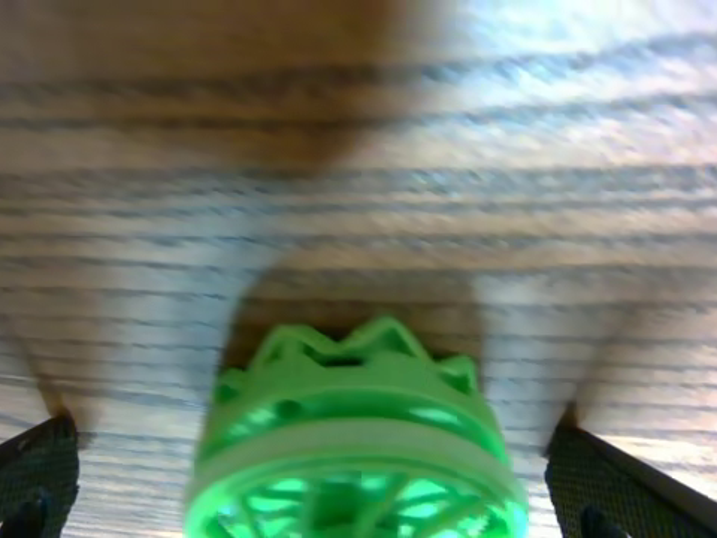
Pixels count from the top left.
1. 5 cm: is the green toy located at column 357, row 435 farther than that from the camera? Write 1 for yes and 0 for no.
1
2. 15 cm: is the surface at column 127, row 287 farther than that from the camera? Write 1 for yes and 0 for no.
0
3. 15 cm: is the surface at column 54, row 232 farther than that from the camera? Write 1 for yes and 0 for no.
0
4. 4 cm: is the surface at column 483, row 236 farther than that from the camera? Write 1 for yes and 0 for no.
1
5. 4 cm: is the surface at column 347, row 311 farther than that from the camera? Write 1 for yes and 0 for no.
1
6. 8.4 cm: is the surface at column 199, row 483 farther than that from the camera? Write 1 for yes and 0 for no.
0
